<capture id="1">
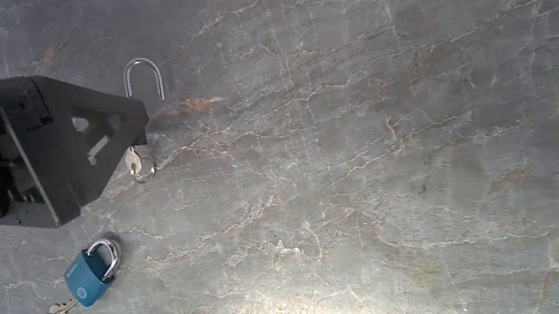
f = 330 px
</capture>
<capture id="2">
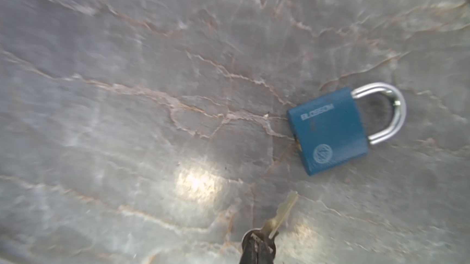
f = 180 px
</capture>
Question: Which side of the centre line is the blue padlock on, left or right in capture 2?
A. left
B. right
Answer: B

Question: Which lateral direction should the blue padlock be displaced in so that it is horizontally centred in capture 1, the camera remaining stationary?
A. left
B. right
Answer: B

